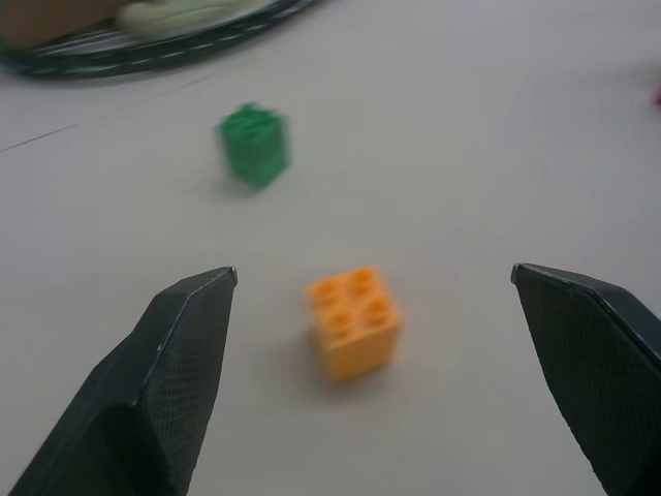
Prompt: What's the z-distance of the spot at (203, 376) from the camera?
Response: 0.076 metres

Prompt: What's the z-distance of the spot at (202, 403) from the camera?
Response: 0.075 metres

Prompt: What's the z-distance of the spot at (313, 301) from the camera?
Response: 0.160 metres

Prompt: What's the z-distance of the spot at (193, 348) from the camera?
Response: 0.072 metres

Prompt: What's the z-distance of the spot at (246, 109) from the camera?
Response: 0.242 metres

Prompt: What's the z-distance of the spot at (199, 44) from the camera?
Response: 0.347 metres

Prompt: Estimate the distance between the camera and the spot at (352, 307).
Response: 0.157 metres

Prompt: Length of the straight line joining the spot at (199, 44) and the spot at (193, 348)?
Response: 0.347 metres

